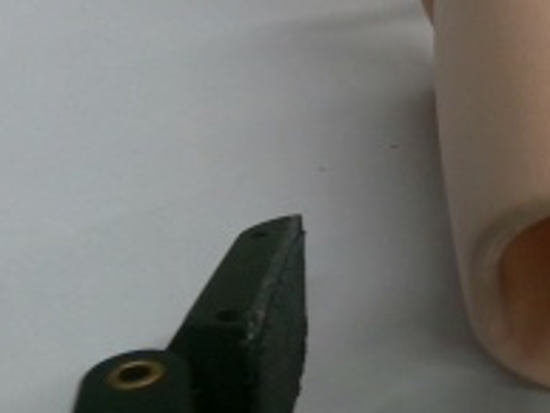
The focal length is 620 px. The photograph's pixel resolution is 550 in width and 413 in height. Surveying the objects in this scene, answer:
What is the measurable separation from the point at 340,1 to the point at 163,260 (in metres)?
0.132

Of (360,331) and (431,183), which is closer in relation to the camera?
(360,331)

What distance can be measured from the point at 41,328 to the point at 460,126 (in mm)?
94

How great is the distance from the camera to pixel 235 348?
0.232 ft

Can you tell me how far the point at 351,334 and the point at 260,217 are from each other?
0.039m

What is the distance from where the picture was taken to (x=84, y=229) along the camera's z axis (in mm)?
151

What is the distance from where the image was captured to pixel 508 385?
0.422ft

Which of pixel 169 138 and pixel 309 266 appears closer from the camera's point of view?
pixel 309 266

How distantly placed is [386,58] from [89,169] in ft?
0.338

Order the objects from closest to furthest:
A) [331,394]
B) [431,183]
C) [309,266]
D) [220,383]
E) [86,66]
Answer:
[220,383], [331,394], [309,266], [431,183], [86,66]

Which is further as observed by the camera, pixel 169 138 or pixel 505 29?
pixel 169 138

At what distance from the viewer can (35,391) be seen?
12.5cm

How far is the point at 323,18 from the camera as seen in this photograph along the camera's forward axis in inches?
8.77

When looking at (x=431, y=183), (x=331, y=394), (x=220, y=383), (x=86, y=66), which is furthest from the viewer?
(x=86, y=66)

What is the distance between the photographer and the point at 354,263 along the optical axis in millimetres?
150

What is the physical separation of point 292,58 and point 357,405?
0.119 m

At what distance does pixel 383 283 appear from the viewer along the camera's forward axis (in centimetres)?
14.6

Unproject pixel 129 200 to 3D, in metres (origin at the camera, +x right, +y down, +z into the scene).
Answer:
(-0.034, -0.001, 0.158)

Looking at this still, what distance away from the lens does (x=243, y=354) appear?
7.0 centimetres

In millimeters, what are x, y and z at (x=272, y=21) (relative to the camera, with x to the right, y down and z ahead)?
(0, -64, 218)

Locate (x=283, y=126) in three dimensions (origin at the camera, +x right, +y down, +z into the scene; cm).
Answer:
(0.3, -2.3, 18.1)

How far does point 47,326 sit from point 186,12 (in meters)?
0.122

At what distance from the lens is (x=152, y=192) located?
0.528 feet
